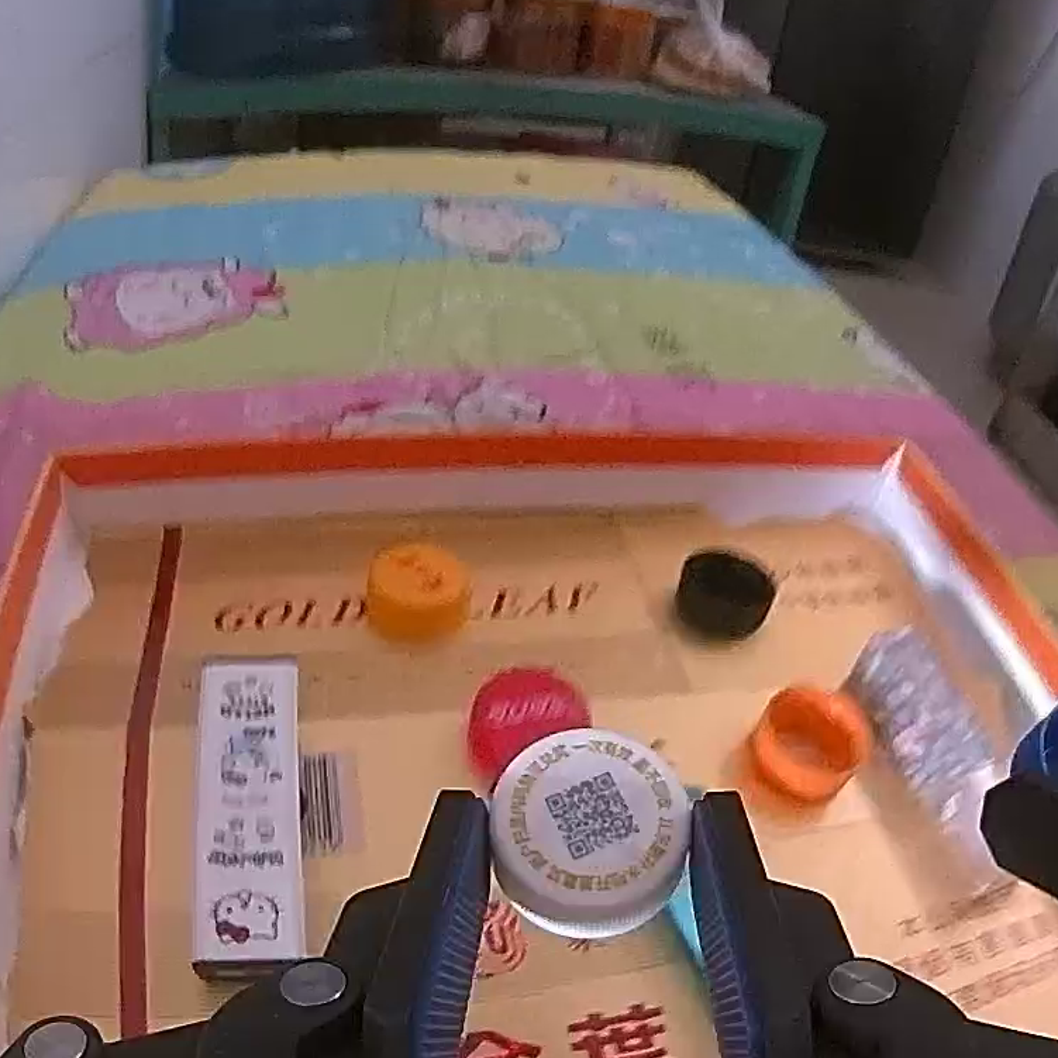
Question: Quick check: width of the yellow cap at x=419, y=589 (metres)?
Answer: 0.029 metres

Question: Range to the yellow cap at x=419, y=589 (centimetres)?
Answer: 24.0 centimetres

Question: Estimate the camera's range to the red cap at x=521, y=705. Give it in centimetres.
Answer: 21.0 centimetres

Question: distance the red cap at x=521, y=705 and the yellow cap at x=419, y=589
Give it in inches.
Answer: 2.0 inches

